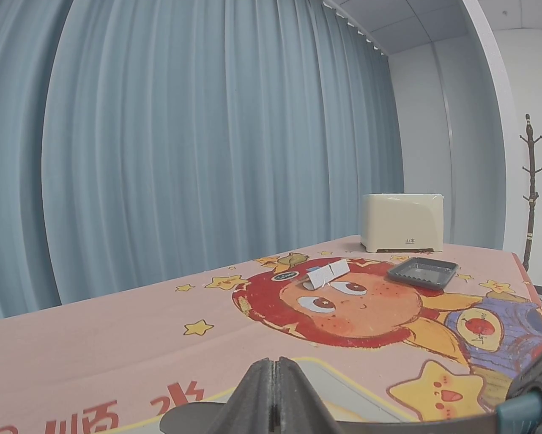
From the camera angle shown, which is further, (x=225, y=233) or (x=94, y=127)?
(x=225, y=233)

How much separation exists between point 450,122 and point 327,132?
178.2 cm

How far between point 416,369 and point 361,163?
1967mm

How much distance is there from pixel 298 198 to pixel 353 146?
0.83 m

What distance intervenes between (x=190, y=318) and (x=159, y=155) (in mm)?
835

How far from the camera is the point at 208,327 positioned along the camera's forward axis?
0.792ft

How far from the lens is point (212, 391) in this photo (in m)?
0.14

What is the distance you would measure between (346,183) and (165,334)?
67.51 inches

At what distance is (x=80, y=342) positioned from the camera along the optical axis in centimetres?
18.6

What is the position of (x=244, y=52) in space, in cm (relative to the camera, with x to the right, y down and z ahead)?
(-14.8, -97.7, 115.3)

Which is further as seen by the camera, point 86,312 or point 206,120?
point 206,120

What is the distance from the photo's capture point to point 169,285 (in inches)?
15.58

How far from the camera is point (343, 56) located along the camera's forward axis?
179.8 cm

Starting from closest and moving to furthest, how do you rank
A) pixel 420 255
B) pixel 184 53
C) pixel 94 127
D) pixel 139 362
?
pixel 139 362 < pixel 420 255 < pixel 94 127 < pixel 184 53

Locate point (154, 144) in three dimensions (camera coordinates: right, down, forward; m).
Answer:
(-0.495, -0.327, 0.876)

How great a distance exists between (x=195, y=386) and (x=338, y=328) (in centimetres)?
16.2

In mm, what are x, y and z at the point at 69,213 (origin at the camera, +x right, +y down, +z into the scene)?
(-743, -39, 640)

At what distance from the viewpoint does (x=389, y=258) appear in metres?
0.50

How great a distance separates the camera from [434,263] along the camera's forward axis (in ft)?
1.31

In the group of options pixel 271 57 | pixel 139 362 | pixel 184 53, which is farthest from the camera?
pixel 271 57

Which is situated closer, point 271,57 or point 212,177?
point 212,177

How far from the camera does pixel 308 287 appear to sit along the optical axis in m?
0.35

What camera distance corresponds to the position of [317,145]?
1.50 metres
